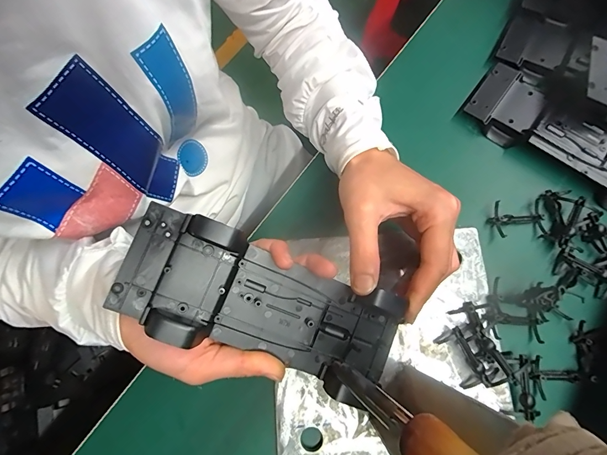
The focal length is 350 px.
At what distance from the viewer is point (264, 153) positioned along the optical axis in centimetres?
48.9

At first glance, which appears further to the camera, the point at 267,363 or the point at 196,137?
the point at 196,137

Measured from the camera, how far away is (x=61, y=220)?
0.26 metres

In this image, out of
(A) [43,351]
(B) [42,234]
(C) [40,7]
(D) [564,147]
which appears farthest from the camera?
(A) [43,351]

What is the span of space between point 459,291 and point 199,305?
22.8 centimetres

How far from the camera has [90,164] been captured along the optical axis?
24.8 cm

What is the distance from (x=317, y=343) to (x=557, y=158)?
0.961 feet

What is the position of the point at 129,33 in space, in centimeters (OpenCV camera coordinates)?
(-10.6, -11.8, 21.0)

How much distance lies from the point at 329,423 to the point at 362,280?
5.38 inches

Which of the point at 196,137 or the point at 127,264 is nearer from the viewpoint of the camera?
the point at 127,264

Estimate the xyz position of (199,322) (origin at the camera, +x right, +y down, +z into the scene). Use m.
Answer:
(-0.067, 0.061, 0.223)

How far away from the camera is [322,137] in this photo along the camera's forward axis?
0.33 metres

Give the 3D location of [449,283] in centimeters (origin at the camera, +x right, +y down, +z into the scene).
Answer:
(13.4, 5.2, 31.8)

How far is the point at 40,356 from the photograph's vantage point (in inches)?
29.55

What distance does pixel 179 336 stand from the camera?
0.21 meters

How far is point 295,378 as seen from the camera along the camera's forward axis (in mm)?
297

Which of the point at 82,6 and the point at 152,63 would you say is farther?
the point at 152,63

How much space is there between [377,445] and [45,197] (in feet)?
1.03

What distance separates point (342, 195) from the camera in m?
0.27

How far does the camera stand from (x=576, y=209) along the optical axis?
32.0cm

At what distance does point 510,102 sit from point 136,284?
384 mm

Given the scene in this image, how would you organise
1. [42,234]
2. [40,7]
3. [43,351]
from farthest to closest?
[43,351]
[42,234]
[40,7]

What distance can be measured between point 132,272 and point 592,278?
381mm
